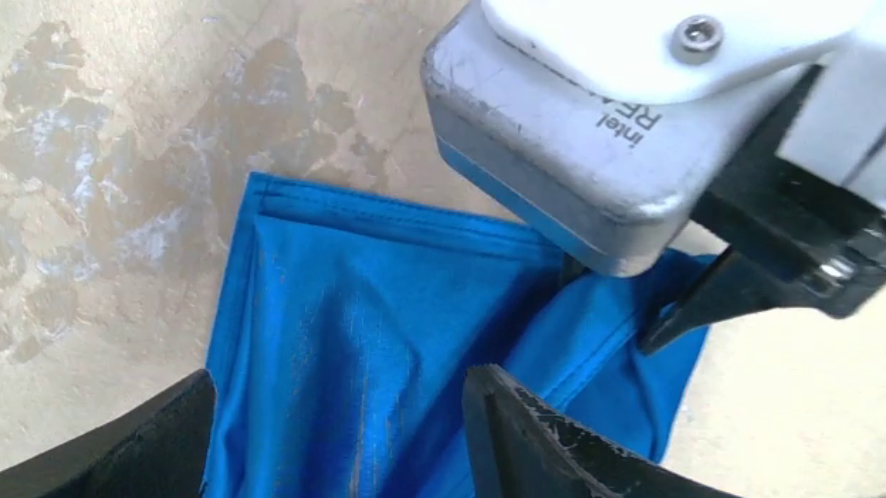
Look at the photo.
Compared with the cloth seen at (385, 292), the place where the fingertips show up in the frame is lower.
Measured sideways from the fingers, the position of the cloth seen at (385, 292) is 1 centimeter to the right.
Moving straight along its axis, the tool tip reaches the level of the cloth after 6 centimeters.
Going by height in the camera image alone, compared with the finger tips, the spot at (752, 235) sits higher.
